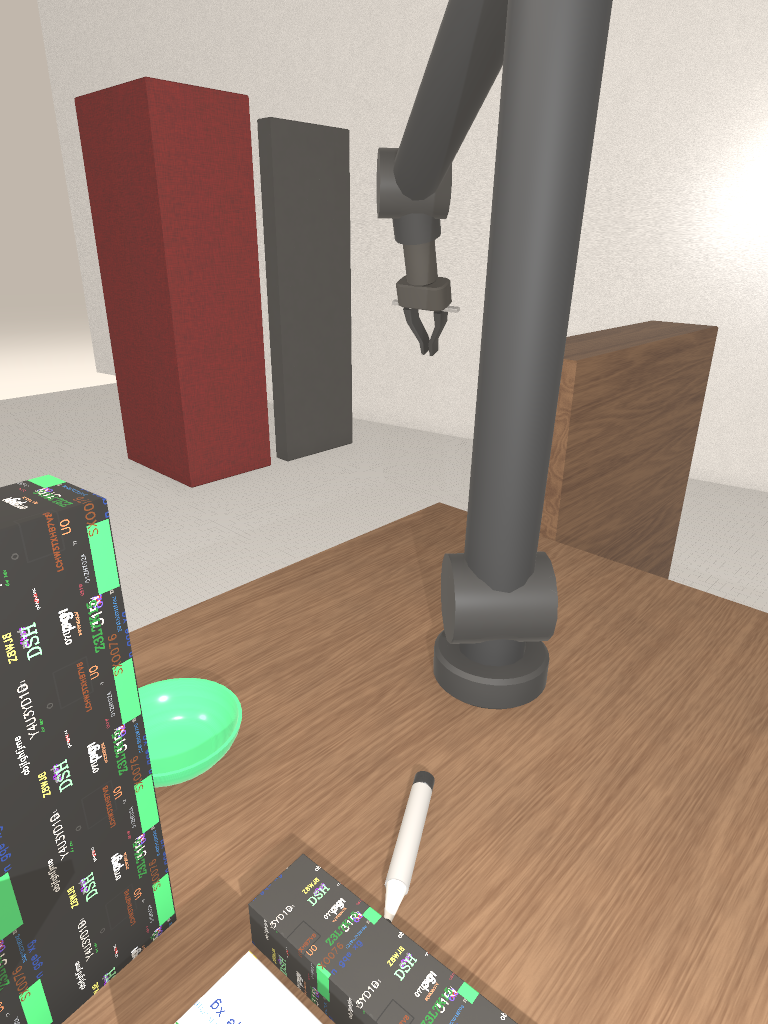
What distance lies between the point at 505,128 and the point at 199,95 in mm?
2541

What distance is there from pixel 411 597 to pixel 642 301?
265.7 centimetres

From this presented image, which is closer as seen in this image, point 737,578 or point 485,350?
point 485,350

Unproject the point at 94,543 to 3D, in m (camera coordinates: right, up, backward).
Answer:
(-0.140, -0.015, -0.316)

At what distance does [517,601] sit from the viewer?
1.960 ft

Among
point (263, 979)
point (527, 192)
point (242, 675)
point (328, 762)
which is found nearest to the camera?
point (263, 979)

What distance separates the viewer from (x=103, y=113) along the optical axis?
2577 mm

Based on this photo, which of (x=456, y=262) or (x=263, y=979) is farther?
(x=456, y=262)

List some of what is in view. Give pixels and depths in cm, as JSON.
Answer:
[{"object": "bowl", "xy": [187, 726], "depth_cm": 59.6}]

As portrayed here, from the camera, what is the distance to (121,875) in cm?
38.2

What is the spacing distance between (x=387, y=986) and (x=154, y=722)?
1.058 feet

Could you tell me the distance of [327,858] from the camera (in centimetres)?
47.5

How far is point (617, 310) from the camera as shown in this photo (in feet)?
9.984

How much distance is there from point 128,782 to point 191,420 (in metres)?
2.618

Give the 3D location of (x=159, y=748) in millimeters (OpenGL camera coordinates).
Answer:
(-195, -206, -570)

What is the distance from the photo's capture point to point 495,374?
0.518 meters

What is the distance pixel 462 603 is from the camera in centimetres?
59.4

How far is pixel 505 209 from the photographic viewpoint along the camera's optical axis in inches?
18.43
